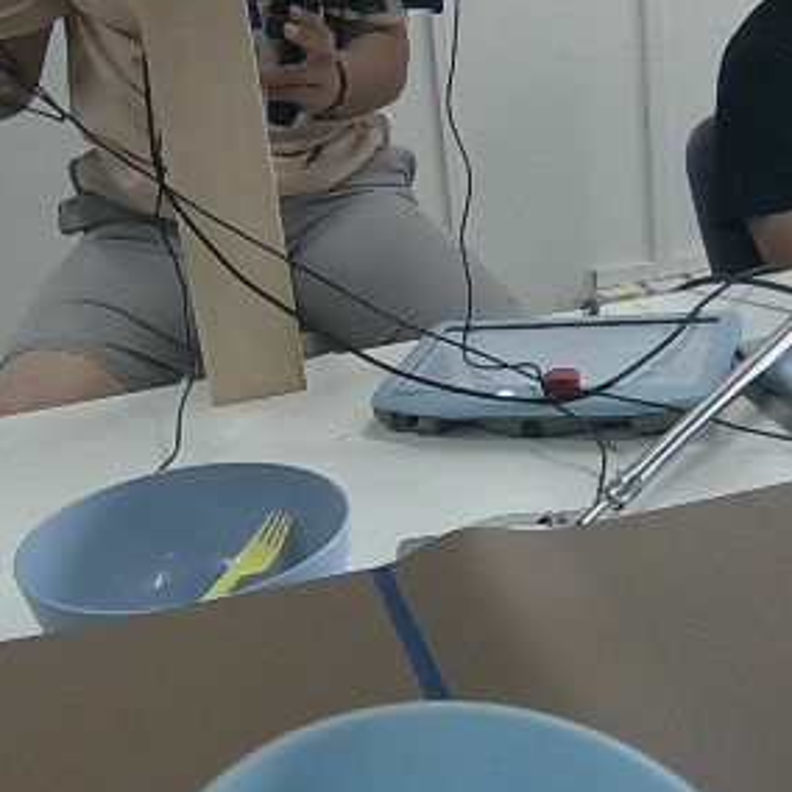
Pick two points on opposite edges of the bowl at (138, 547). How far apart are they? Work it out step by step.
True size ≈ 19.6 cm
Opposite edges: (14, 571), (347, 502)
Apparent size = √((347 − 14)² + (571 − 502)²) = 340 px
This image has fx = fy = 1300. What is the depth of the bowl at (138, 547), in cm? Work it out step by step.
Distance from the camera = focal length × true size / apparent size = 1300 × 19.6 / 340 = 74.9 cm
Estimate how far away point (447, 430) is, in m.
1.089
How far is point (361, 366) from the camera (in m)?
1.278
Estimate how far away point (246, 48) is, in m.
1.132
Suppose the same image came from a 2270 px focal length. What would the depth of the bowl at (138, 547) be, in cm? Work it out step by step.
Distance from the camera = focal length × true size / apparent size = 2270 × 19.6 / 340 = 130.9 cm
